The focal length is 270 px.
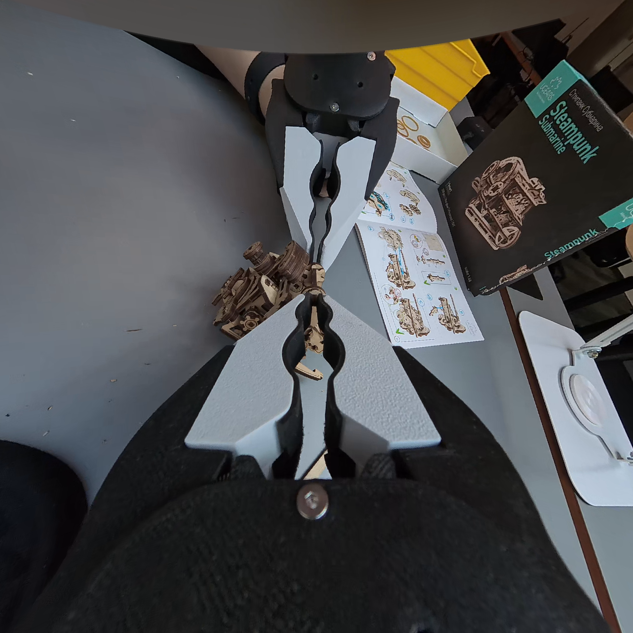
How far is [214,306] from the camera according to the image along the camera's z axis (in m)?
0.188

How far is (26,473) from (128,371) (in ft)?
0.180

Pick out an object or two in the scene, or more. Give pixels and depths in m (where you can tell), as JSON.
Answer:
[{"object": "white box", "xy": [421, 140]}, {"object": "black kit box", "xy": [534, 185], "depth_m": 0.284}, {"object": "instruction sheet", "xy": [411, 267], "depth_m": 0.303}, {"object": "white plate", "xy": [582, 404], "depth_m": 0.324}]

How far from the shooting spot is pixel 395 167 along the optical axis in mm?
385

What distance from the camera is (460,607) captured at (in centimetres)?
3.9

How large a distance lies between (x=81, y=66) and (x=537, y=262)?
45.3 centimetres

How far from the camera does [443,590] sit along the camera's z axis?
0.040 m

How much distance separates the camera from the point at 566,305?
5.237 ft

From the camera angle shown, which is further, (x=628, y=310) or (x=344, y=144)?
(x=628, y=310)

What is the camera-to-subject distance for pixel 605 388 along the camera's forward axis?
38.1cm

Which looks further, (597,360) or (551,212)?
(597,360)

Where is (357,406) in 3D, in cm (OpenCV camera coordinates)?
(1.1, 2.5, 7.3)

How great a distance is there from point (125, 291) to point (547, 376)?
1.473 ft

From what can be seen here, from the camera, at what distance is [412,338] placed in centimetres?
26.0

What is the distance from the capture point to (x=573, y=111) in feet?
0.859

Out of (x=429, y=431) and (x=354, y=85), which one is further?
(x=354, y=85)

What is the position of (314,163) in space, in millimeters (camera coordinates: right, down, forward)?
(-2, -104, 180)

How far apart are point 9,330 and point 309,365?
0.168 meters
